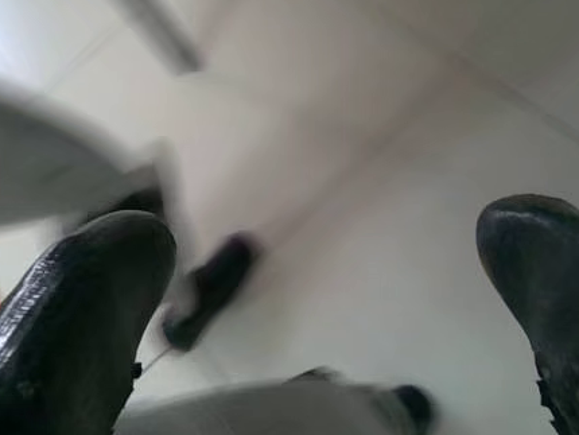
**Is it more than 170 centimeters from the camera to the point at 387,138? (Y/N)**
N

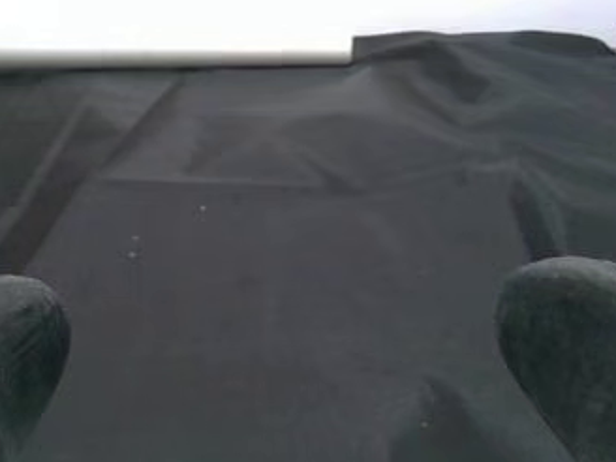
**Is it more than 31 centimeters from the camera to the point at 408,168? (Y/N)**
Y

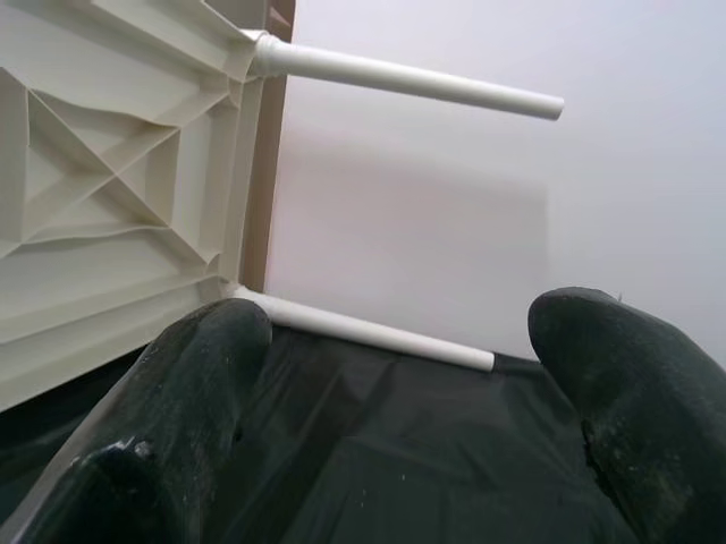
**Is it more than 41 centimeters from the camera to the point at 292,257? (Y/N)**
Y

